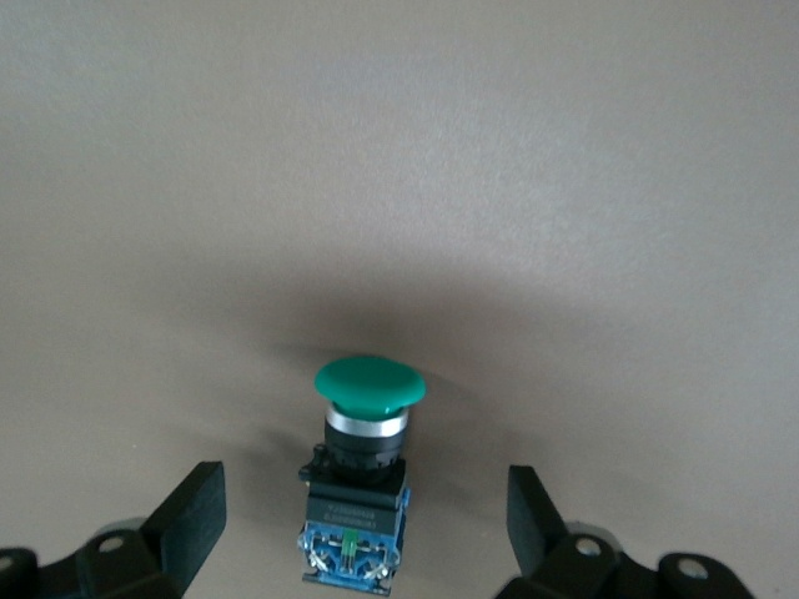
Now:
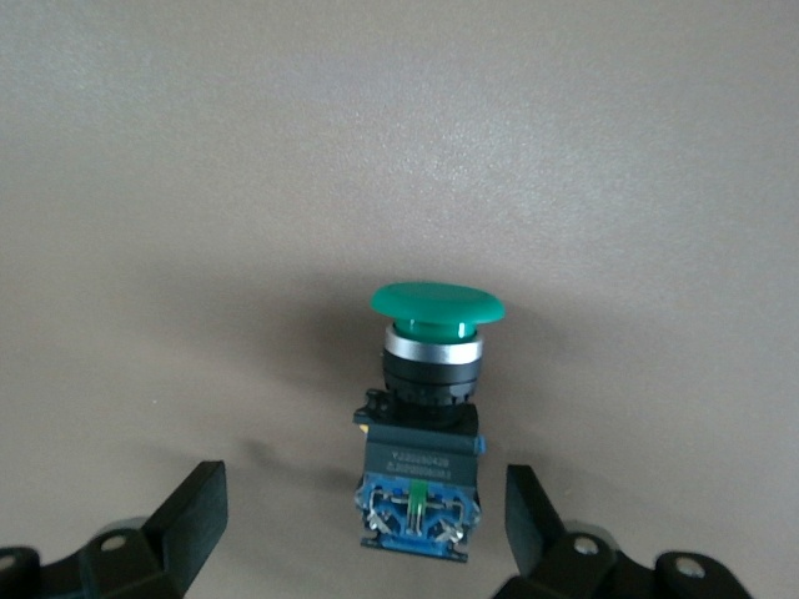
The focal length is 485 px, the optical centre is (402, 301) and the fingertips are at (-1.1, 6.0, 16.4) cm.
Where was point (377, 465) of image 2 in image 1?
[316, 515]
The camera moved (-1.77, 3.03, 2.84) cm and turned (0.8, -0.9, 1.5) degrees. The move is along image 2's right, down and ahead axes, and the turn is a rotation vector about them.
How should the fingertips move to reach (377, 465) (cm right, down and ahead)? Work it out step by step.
In image 1: (316, 515)
Lens distortion: small
With the camera's turn undone = (316, 515) rotated by (-0.8, 0.9, -1.5) degrees = (329, 525)
Disparity in y = 525 - 465 = 60 px
Pixels from centre = 525 - 301 = 224 px
Depth = (focal length · move down - pixels from centre · move ahead) / disparity = (485 · 3.03 - 224 · 2.84) / 60 = (1469.55 - 636.16) / 60 = 833.39 / 60 = 13.9 cm
Right of the camera = (x - centre x) · depth / focal length = (377 - 402) · 13.9 / 485 = -0.7 cm
Down from the camera = (y - centre y) · depth / focal length = (465 - 301) · 13.9 / 485 = 4.7 cm
From the fingertips = (right, down, depth) - fingertips = (-0.7, 4.7, 13.9) - (-1.1, 6.0, 16.4) = (0.4, -1.3, -2.5) cm
Between the fingers? maybe
